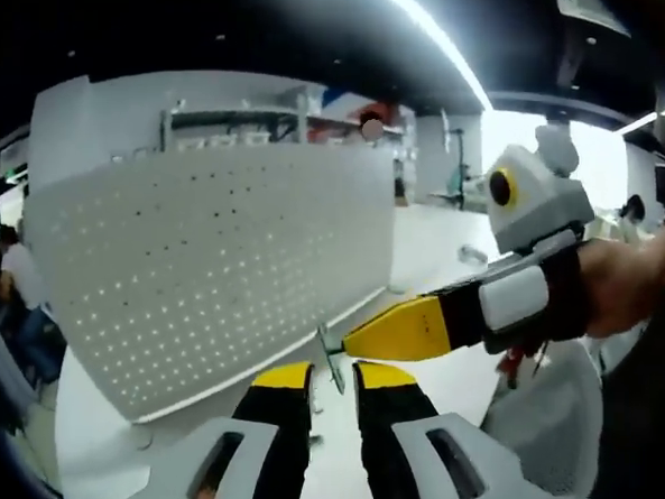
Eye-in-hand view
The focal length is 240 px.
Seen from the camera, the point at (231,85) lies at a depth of 2.24 m.
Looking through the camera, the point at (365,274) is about 0.57 m away.
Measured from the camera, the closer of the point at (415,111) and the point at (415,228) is the point at (415,228).
